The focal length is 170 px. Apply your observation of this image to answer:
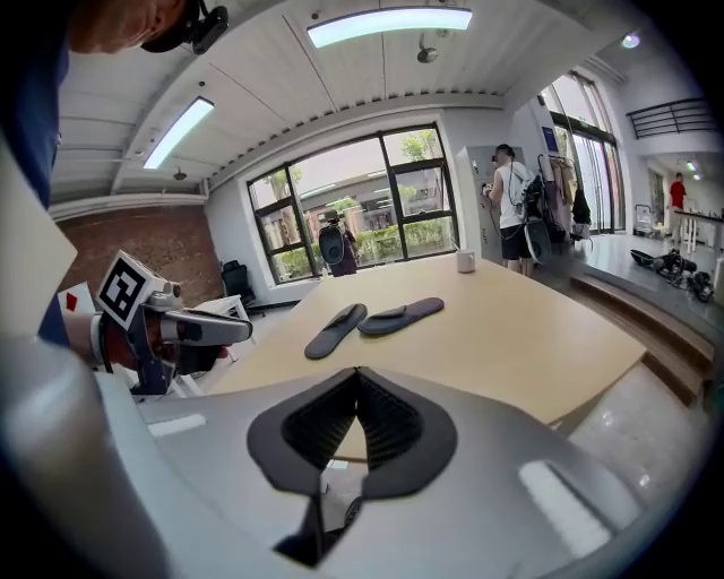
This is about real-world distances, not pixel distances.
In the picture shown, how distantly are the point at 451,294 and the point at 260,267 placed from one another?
305.9 cm

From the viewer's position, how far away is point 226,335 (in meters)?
0.164

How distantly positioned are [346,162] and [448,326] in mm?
2823

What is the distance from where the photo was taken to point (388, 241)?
2.651 m

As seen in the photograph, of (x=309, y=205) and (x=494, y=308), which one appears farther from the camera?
(x=309, y=205)

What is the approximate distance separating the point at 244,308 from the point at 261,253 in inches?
41.55

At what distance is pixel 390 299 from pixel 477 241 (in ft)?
6.339

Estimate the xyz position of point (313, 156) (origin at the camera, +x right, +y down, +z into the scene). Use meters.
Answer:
(-0.755, -2.038, 2.324)

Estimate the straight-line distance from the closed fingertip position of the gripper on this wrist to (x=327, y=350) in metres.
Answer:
0.311

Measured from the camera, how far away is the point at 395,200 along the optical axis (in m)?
2.382

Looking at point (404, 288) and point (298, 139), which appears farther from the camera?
point (298, 139)

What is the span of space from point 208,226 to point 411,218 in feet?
12.290

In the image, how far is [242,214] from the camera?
2.486 meters

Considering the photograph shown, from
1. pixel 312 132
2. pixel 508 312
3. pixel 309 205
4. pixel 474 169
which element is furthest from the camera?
pixel 309 205

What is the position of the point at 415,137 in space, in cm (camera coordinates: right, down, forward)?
(82.5, -219.9, 203.9)

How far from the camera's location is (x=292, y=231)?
2794 mm

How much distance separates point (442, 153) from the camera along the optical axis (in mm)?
2028

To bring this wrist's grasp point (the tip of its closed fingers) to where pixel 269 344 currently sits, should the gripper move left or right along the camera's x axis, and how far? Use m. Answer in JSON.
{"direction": "left", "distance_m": 0.273}

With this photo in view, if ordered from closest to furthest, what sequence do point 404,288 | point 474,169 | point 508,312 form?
point 508,312, point 404,288, point 474,169

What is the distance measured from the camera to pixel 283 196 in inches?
102.47

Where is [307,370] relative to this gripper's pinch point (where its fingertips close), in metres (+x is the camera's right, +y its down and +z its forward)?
(-0.111, 0.139, 0.235)

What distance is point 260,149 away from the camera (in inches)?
78.90

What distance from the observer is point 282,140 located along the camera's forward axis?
1941 mm

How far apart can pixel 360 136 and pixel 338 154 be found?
0.436m

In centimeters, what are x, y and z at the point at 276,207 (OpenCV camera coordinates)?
(-147.0, -132.2, 265.8)

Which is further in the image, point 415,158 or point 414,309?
point 415,158

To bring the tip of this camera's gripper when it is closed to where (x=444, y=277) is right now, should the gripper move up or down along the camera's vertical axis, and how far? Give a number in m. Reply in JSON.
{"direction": "up", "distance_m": 0.077}
